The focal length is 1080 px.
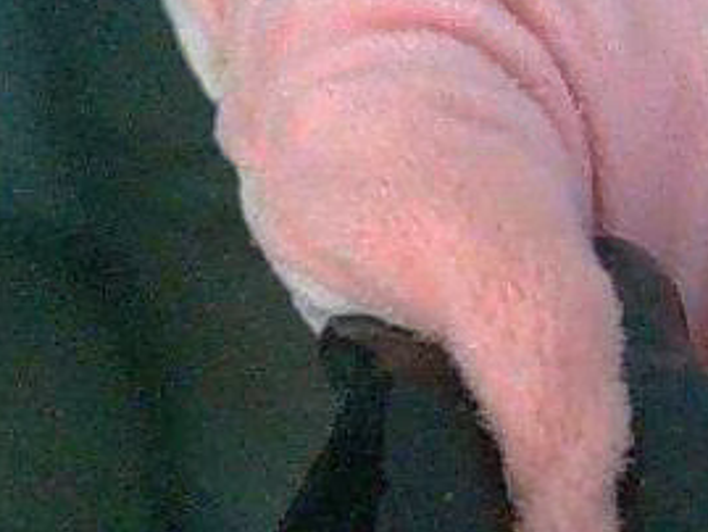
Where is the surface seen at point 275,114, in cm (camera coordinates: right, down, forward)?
(-0.7, -1.4, 9.8)

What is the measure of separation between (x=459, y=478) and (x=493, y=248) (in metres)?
0.016

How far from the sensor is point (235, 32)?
0.384 ft

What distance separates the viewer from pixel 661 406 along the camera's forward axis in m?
0.066

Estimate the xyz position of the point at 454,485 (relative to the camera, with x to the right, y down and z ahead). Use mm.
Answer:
(6, 13, 64)

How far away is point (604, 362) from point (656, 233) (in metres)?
0.035

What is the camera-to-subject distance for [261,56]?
0.352 feet

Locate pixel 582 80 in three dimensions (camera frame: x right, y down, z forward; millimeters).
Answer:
(23, -18, 104)

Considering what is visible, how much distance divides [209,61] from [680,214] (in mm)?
59

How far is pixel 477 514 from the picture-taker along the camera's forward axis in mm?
63

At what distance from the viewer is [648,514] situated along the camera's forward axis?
0.201 feet

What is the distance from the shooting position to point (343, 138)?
8.7cm

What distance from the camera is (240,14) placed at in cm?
11.7

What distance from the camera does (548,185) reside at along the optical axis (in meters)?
0.080

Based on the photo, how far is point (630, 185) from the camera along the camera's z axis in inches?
3.98
